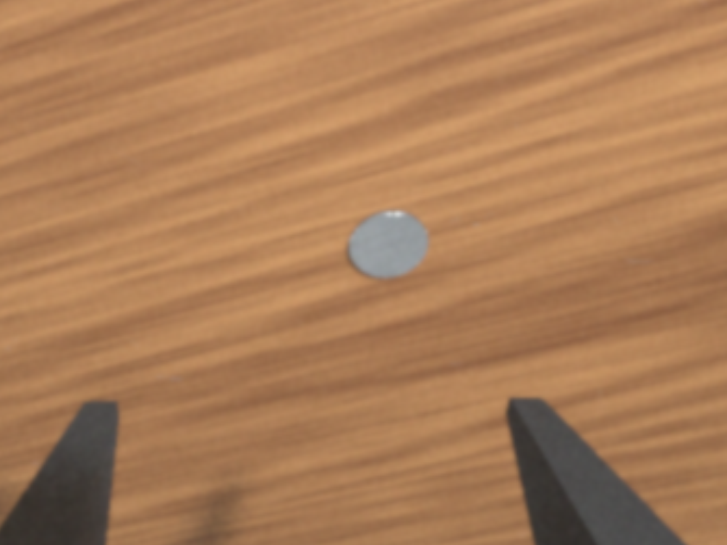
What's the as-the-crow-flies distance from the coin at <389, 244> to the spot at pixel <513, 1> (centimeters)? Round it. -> It comes to 8 cm.
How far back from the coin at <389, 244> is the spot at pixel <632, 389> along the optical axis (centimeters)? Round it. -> Around 5 cm, I think.
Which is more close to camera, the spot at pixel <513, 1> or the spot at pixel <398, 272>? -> Looks like the spot at pixel <513, 1>.
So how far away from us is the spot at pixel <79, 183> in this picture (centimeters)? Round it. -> It's about 24 cm away.
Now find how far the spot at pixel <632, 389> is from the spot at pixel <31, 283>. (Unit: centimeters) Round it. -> They're about 21 cm apart.
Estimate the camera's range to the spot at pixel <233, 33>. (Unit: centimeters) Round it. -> I'd estimate 22 cm.
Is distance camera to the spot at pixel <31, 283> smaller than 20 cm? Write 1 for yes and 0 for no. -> 0
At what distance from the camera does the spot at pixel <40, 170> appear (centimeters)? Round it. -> Maybe 23 cm.
